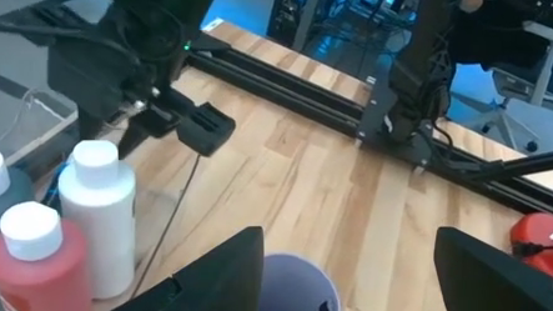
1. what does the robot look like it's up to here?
The gripper seems to be reaching for or holding a purple cup over a wooden table.
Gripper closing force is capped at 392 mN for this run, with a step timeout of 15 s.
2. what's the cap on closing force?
Closing force is capped at 392 mN.
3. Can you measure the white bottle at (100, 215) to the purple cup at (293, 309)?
Approximately 6.3 inches.
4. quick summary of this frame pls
A wrist view of a wooden tabletop with dark gripper fingers around a purple cup, white-capped bottles on the left, black robot arm hardware on a rail at the back, and a red object on the right.
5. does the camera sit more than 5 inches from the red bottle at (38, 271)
Yes
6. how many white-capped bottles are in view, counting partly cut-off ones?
There are three, all at the left edge.
